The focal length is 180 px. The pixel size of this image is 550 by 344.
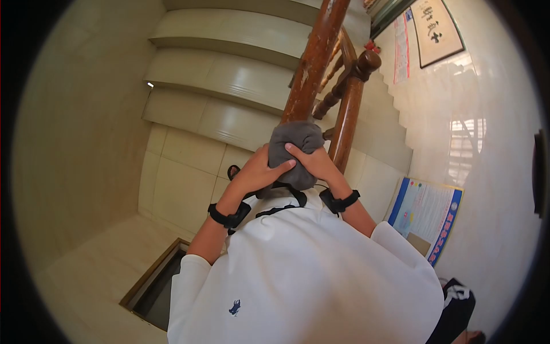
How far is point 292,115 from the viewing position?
0.496 m

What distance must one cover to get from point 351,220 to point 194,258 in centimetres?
37.1

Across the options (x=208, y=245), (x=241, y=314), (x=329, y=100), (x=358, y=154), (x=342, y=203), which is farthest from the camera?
(x=358, y=154)

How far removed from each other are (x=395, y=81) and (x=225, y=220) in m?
2.641

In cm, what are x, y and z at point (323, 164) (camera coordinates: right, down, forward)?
(10.1, -2.1, 38.1)

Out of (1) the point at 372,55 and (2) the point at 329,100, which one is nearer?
(1) the point at 372,55

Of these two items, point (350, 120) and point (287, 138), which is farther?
point (350, 120)

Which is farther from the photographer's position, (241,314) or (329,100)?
(329,100)

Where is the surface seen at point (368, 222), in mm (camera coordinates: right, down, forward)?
(219, 116, 374)

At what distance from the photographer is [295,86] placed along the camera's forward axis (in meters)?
0.457

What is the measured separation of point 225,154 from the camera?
1358mm

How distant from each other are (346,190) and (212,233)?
0.316 m

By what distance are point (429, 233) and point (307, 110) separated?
4.444ft

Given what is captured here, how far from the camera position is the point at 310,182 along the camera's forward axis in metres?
0.406

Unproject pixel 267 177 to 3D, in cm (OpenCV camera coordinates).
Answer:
(-2.3, 0.8, 37.3)

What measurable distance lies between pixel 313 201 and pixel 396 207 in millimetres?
1413

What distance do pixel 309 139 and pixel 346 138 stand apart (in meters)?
0.324

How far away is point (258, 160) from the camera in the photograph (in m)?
0.385

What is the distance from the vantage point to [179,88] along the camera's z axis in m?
1.096

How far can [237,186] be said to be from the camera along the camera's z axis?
1.191ft

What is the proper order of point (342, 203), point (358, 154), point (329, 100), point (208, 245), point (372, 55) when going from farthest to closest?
point (358, 154), point (329, 100), point (372, 55), point (342, 203), point (208, 245)

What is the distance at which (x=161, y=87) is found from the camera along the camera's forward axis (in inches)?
41.83

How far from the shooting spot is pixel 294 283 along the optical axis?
22.7 cm
